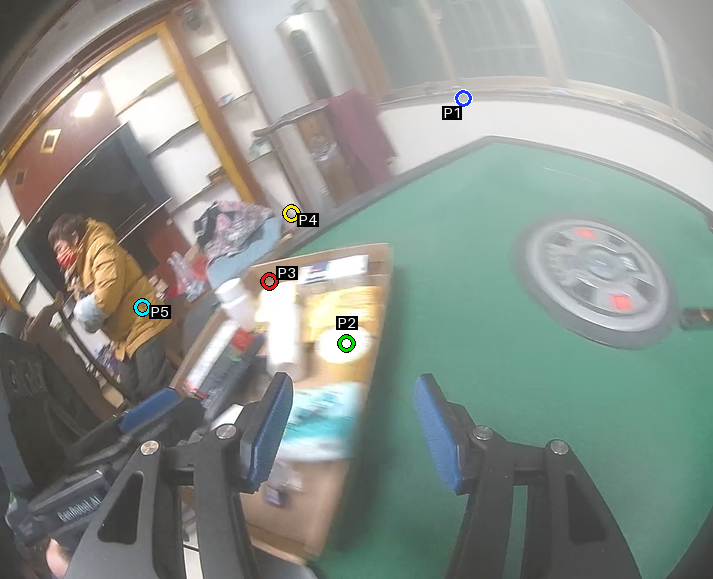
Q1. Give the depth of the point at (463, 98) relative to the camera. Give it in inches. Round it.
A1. about 43 inches

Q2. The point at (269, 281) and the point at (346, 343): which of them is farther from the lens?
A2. the point at (269, 281)

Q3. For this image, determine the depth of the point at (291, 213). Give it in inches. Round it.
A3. about 82 inches

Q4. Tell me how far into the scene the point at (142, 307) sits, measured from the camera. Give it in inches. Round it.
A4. about 38 inches

